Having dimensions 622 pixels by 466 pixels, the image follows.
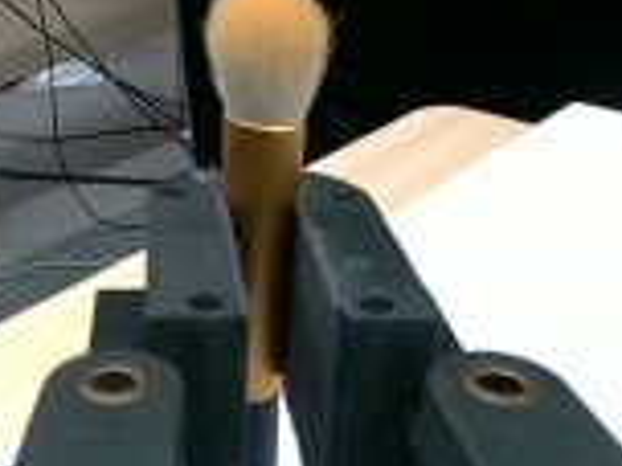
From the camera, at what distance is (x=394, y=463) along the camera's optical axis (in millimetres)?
87

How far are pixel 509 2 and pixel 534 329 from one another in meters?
0.974

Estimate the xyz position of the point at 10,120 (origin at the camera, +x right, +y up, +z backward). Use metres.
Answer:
(-0.806, 0.301, -2.286)

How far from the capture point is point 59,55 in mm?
1686

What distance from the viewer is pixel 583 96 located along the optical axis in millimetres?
1254

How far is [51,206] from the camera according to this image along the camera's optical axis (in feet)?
6.243

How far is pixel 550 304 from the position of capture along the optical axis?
376 mm

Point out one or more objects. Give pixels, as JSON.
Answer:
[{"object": "makeup brush", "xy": [263, 185]}]

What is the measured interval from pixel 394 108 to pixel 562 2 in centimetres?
33.0

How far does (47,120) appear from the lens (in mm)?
2277

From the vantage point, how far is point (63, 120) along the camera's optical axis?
7.440 feet

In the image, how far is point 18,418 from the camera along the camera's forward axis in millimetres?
347

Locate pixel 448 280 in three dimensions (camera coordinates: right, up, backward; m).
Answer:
(0.056, -0.020, -0.392)
